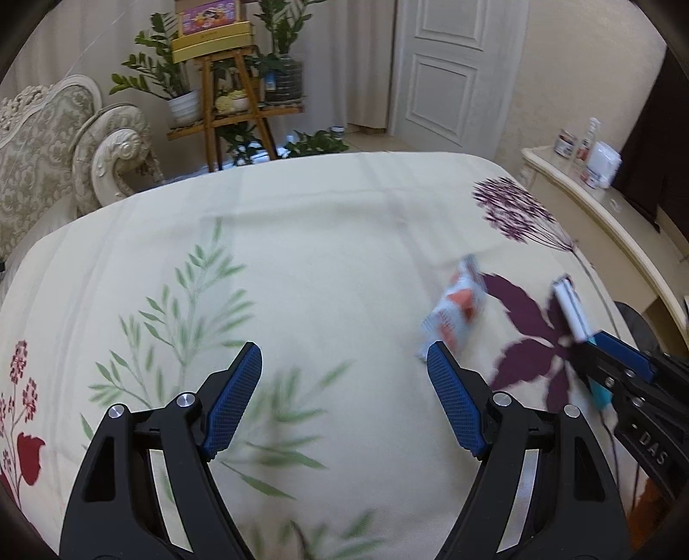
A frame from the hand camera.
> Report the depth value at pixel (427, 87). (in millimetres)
1343
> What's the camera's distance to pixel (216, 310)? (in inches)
5.8
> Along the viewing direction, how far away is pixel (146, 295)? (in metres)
0.152
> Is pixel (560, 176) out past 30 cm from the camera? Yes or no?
yes
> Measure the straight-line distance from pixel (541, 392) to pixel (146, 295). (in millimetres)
267
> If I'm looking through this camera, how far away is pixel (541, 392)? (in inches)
4.5
